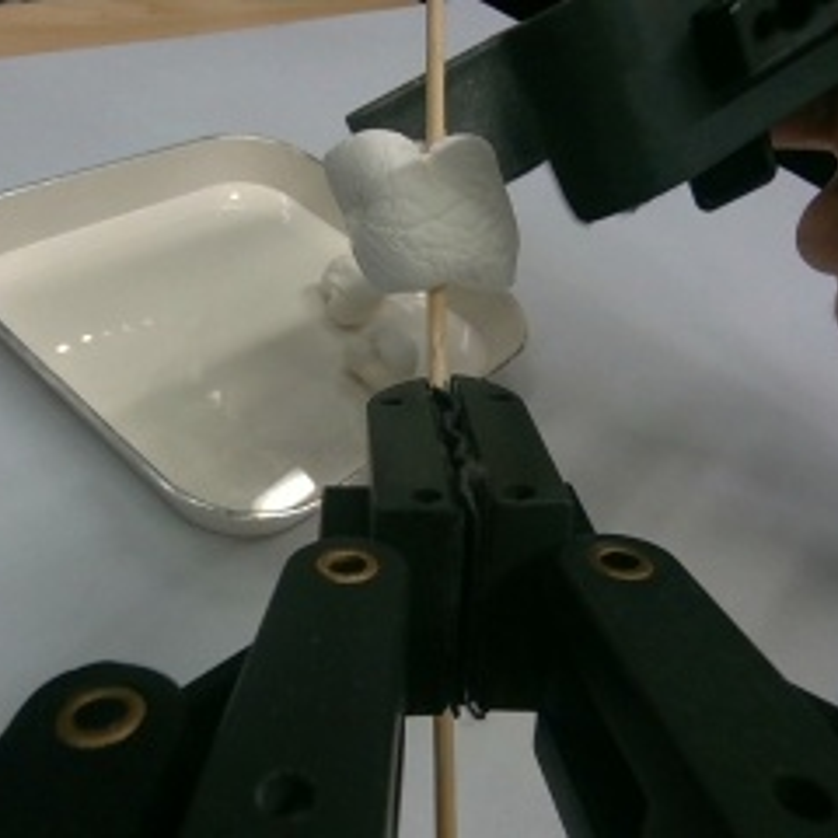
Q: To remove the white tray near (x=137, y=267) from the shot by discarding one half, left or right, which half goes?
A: Left
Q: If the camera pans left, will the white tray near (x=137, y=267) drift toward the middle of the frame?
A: Yes
